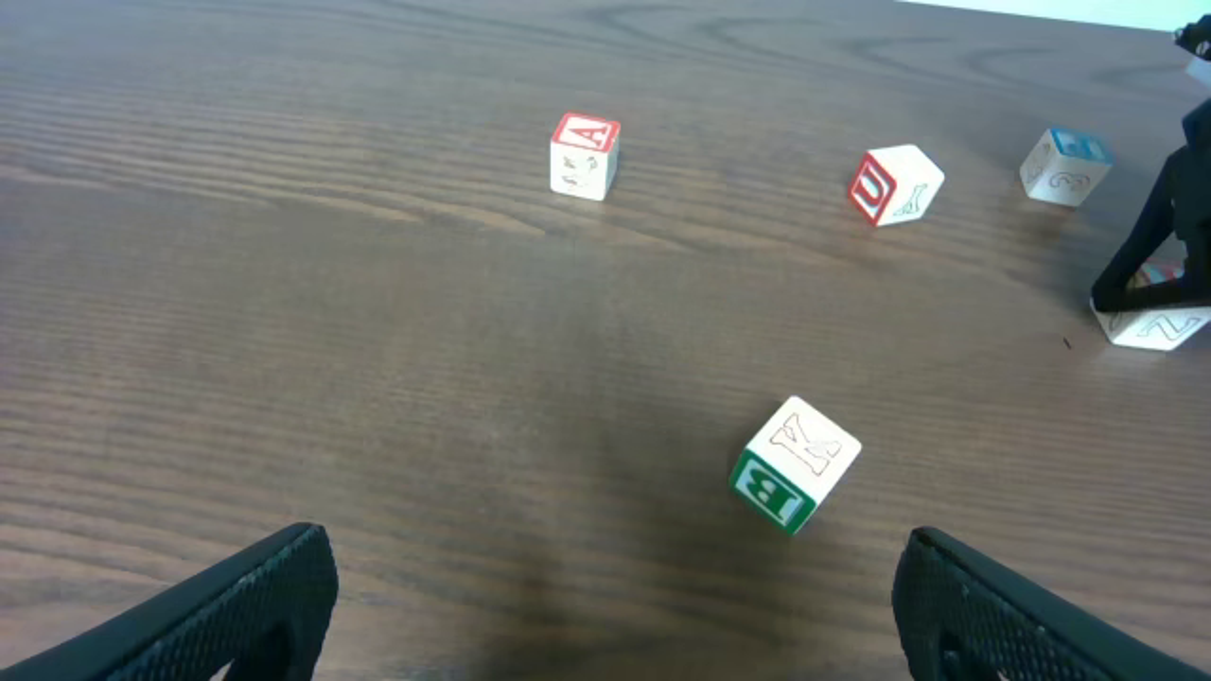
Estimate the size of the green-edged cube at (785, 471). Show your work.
Real size: about 4.1 cm
Endpoints: (757, 510), (826, 418)
Size in pixels = sqrt((826 - 757)^2 + (510 - 418)^2) = 115 px
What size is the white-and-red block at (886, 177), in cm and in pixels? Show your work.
Real size: about 4.5 cm
Endpoints: (864, 155), (922, 212)
Size in pixels = sqrt((922 - 864)^2 + (212 - 155)^2) = 81 px
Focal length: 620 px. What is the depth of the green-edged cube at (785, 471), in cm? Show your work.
Depth = focal length * real size / size in pixels = 620 * 4.1 / 115 = 22.1 cm
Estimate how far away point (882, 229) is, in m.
0.332
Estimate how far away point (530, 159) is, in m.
0.344
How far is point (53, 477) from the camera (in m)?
0.212
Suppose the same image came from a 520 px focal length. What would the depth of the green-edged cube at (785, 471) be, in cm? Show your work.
Depth = focal length * real size / size in pixels = 520 * 4.1 / 115 = 18.5 cm
